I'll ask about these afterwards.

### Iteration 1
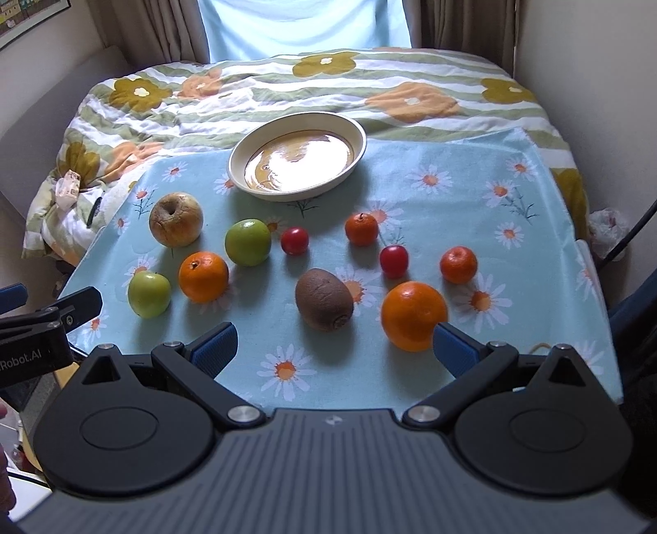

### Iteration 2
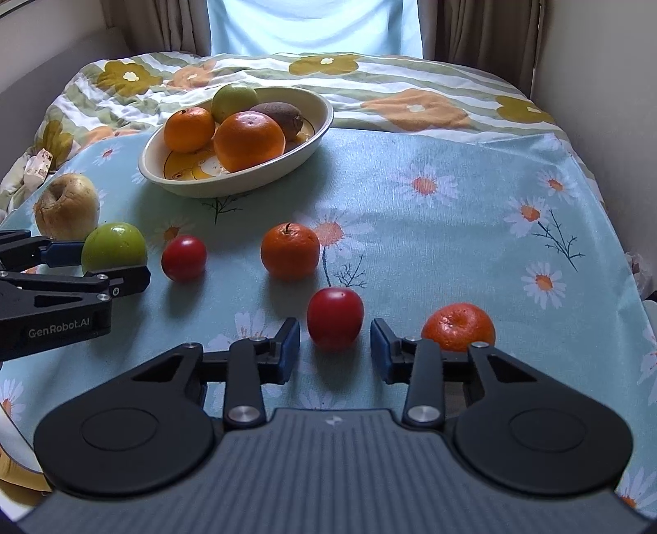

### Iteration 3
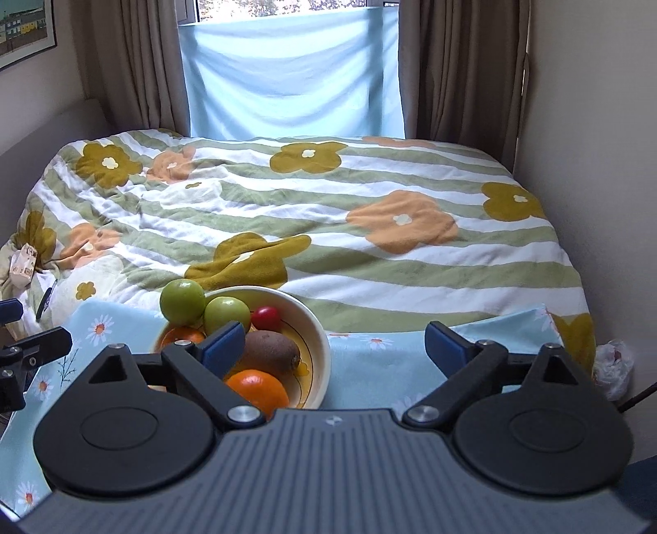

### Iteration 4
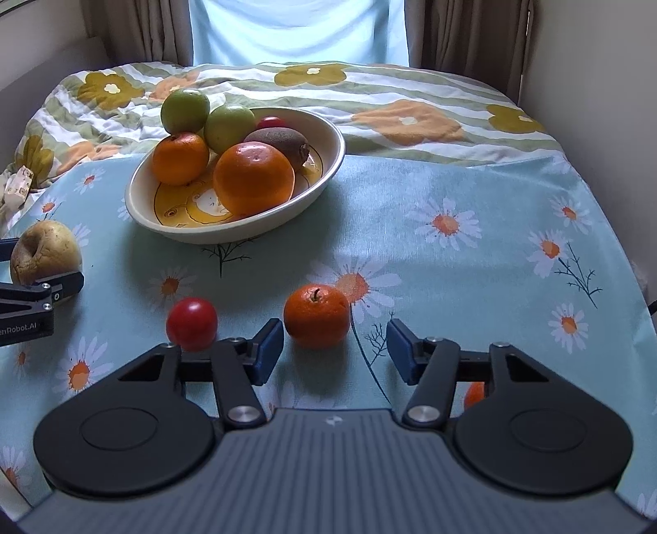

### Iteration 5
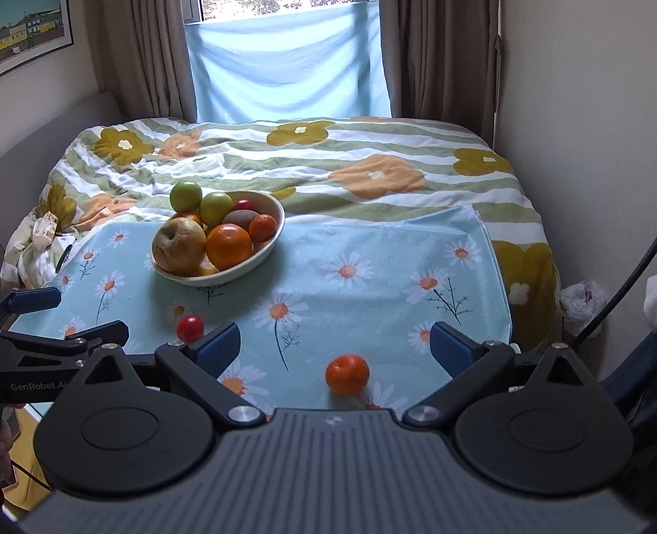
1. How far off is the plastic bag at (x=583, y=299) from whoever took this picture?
591 mm
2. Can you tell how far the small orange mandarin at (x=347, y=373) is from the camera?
247 mm
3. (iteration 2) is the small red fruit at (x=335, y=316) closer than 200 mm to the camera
yes
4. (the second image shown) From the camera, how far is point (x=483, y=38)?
1011 mm
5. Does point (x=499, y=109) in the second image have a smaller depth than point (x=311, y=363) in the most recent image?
no
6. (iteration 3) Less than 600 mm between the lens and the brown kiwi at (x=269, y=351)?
yes
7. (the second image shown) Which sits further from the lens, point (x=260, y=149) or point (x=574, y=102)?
point (x=574, y=102)
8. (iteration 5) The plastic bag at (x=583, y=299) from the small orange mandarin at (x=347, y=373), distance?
730 mm
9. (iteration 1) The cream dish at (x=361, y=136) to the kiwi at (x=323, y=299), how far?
254 mm
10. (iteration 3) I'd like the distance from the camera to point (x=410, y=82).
1179 mm
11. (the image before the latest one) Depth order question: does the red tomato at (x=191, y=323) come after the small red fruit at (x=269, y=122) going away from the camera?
no
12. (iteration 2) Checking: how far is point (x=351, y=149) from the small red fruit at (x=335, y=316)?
203 mm
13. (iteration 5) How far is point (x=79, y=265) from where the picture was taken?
423 mm
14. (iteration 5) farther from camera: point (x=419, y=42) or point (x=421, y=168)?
point (x=419, y=42)
